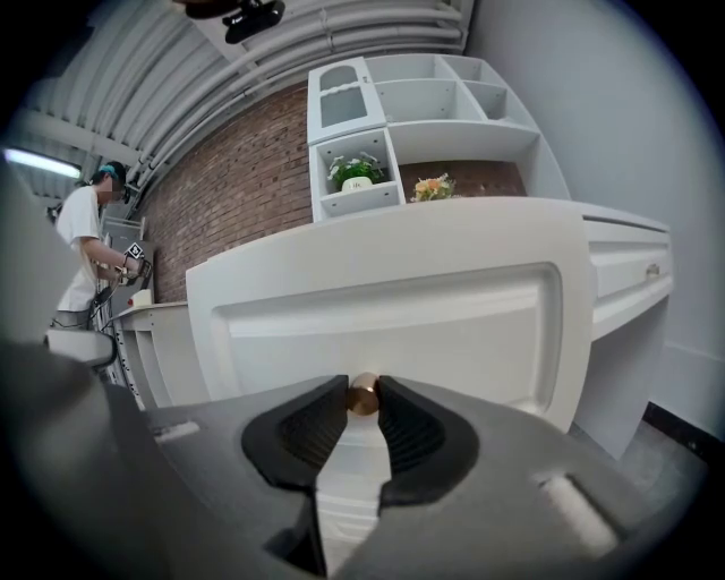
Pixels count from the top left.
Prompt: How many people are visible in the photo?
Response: One person is visible in the photo.

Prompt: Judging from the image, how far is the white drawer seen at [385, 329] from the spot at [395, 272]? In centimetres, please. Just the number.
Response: 3.9

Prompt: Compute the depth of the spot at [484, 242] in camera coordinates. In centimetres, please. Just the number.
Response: 9.4

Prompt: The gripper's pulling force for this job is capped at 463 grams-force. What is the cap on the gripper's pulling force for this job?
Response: The pulling force is capped at 463 grams-force.

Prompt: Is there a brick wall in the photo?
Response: Yes, a brick wall can be seen in the background.

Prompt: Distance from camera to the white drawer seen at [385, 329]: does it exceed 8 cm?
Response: yes

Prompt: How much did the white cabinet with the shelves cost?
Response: The photo can't show what the cabinet cost, so I can't tell.

